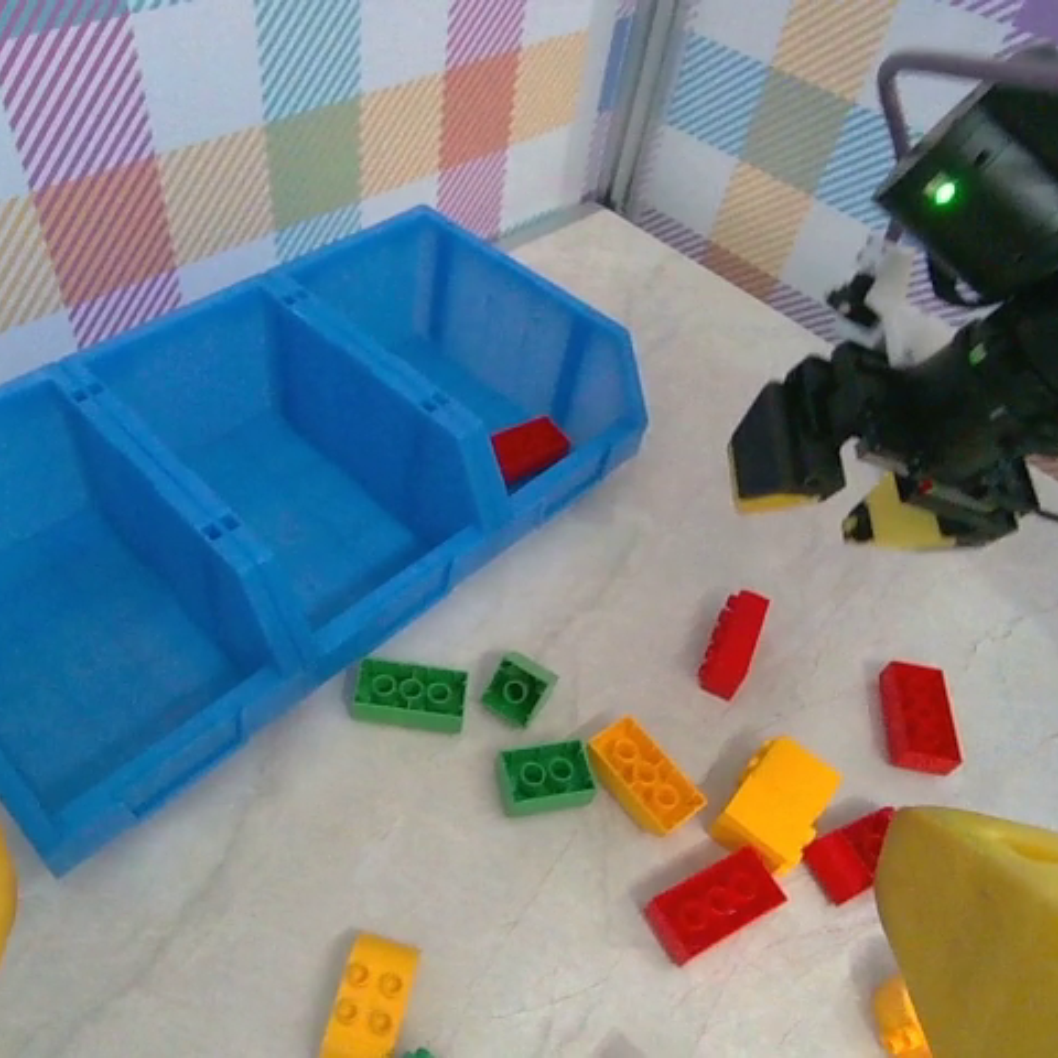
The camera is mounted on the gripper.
Does the part of the blue bin at (117, 556) lie within pixel columns 0 to width / 2?
Yes
For an arm entering from the left edge of the camera's view, which of the red lego at (724, 898) or the green brick at (543, 776) is first in line?
The green brick
